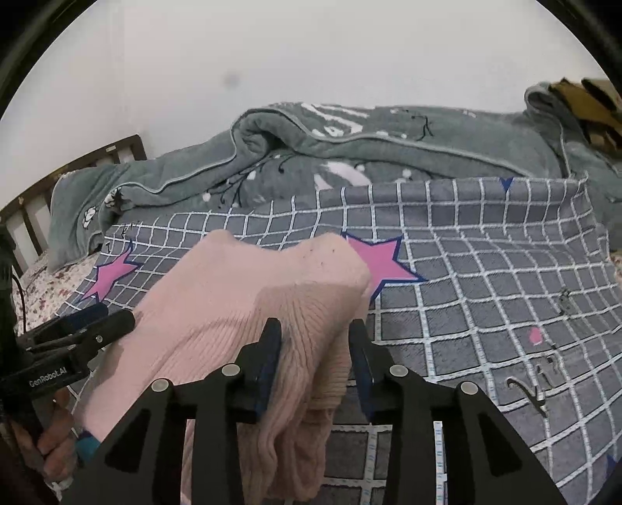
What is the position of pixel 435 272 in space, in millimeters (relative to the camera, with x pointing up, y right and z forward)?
(-8, 131, 241)

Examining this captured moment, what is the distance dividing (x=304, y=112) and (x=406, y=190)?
307mm

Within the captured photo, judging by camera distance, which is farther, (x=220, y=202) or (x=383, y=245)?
(x=220, y=202)

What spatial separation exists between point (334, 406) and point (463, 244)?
0.251 m

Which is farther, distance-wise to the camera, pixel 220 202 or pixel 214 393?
pixel 220 202

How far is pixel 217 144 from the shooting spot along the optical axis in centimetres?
45.2

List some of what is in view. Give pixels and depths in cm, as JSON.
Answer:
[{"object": "rumpled grey blanket", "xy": [311, 155], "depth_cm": 38.1}]

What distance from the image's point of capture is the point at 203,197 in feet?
1.406

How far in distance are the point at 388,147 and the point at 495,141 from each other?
20.4cm

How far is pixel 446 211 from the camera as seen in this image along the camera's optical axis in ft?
0.986

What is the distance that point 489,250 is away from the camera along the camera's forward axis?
0.246 metres

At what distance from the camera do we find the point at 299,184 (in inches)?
14.85

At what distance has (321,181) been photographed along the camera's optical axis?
0.369 meters

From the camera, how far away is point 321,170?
36.8 centimetres

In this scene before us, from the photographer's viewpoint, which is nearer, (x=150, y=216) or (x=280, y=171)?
(x=280, y=171)

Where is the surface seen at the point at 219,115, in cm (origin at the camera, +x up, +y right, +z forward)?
(55.5, -35.8, 71.4)

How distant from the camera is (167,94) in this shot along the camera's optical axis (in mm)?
680

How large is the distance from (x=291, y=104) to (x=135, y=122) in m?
0.965
